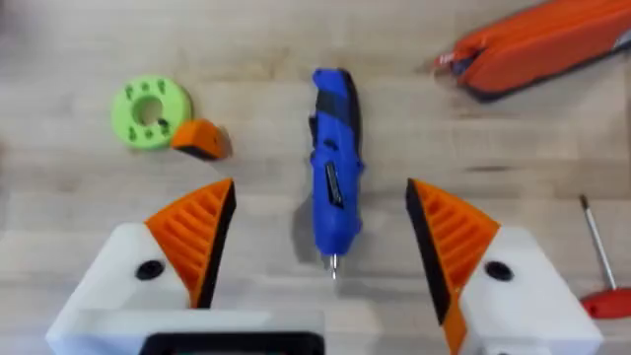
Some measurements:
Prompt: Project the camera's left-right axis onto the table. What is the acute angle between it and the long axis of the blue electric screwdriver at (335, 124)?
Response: Approximately 87 degrees

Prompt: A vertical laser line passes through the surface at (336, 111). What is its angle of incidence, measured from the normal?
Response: Approximately 4 degrees

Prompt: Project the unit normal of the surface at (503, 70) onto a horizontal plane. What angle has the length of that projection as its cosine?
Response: Approximately 16 degrees

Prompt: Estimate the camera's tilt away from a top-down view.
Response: Approximately 8 degrees

